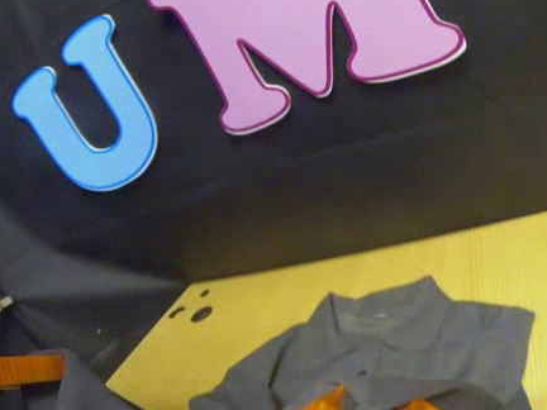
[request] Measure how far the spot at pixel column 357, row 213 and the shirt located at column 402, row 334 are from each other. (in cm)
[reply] Around 25.4 cm.
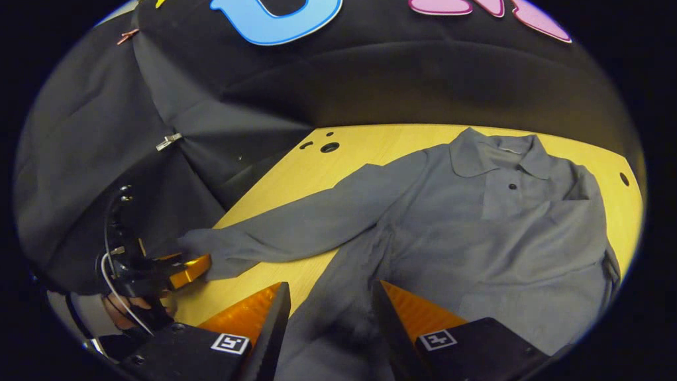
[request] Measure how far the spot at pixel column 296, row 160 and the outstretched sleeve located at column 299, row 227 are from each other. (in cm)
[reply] Around 31.7 cm.
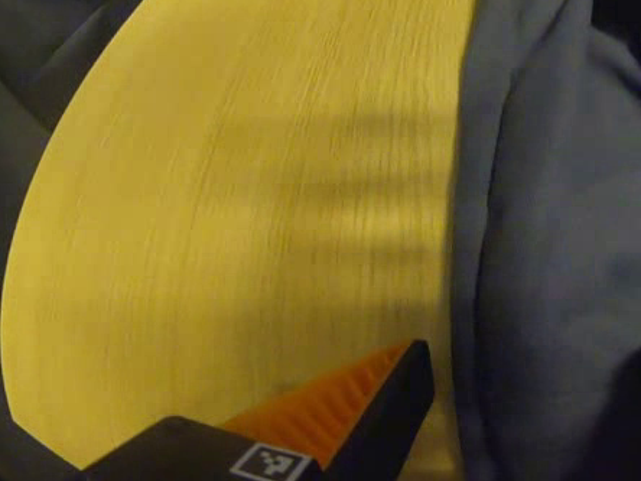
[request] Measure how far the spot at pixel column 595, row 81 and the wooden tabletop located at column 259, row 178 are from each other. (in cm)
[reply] Around 16.5 cm.
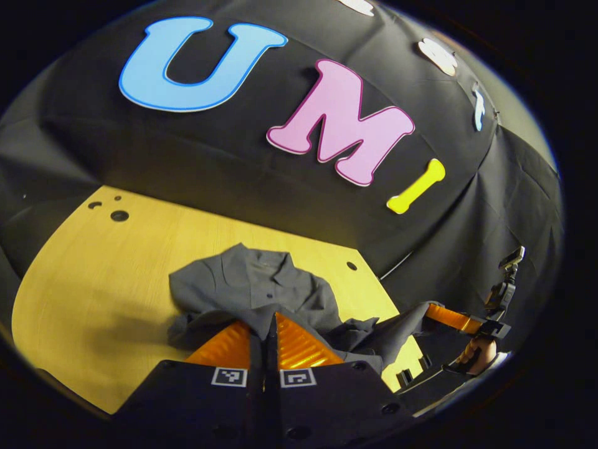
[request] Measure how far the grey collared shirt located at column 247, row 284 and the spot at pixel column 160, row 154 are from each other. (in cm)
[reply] Around 42.4 cm.
